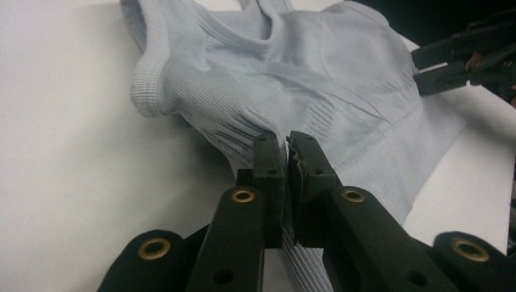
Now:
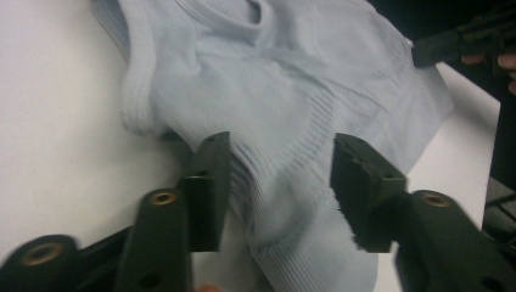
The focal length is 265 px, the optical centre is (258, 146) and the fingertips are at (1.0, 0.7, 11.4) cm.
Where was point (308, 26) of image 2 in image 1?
[316, 42]
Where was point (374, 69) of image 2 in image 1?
[382, 82]
